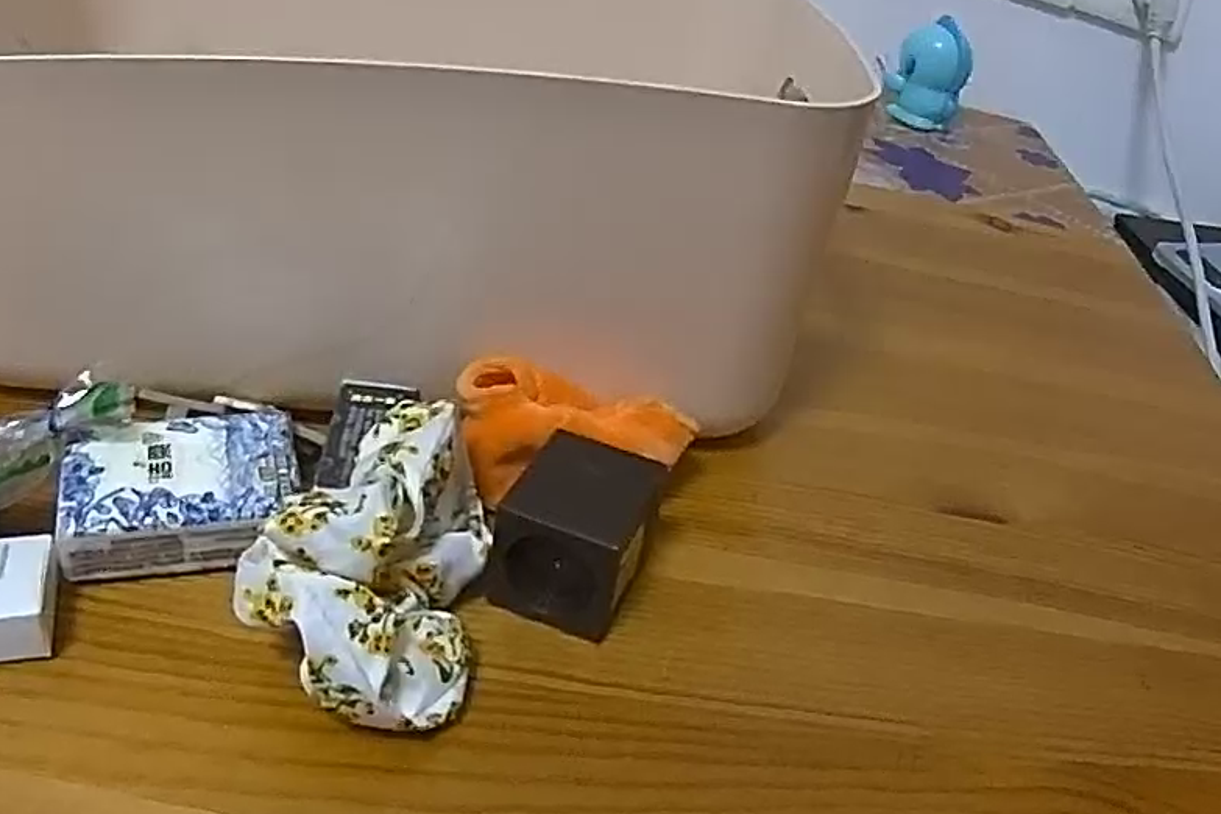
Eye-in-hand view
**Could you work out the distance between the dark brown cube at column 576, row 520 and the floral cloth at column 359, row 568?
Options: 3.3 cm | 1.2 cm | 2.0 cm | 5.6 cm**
5.6 cm

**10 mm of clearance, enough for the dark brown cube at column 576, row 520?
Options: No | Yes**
No

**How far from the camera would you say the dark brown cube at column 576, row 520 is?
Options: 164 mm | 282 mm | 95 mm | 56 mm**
282 mm

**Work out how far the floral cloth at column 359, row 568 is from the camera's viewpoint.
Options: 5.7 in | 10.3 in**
10.3 in

